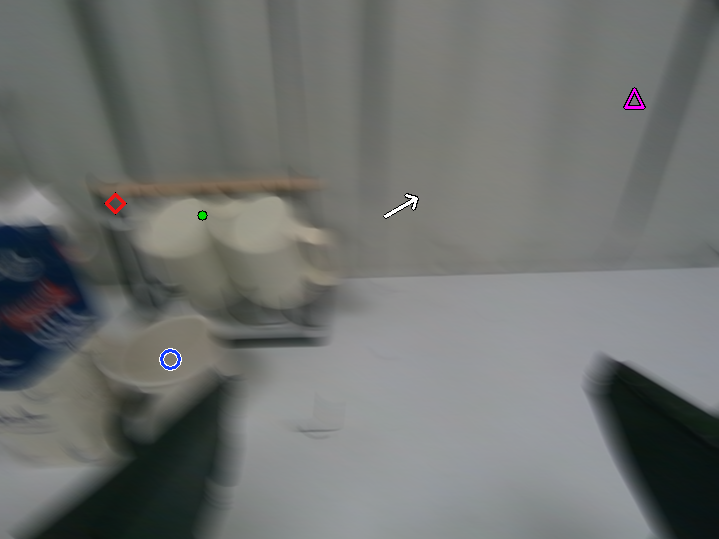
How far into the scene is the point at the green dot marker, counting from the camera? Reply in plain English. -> The point at the green dot marker appears at a camera distance of 43.7 cm.
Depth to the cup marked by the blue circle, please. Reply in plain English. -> In camera coordinates, the cup marked by the blue circle has a depth of 44.1 cm.
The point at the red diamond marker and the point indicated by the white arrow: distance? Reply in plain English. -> Taking depth into account, the point at the red diamond marker and the point indicated by the white arrow are 36.3 cm apart.
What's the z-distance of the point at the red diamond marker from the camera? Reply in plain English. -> Measured from the camera, the point at the red diamond marker is 52.5 cm away.
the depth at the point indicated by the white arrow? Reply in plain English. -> Relative to the camera, the point indicated by the white arrow sits at a depth of 56.6 cm.
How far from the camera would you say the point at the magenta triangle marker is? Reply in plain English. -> The distance from the camera to the point at the magenta triangle marker is 49.2 cm.
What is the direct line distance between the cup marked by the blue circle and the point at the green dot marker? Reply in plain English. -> The segment joining the cup marked by the blue circle and the point at the green dot marker has a length of 14.7 cm.
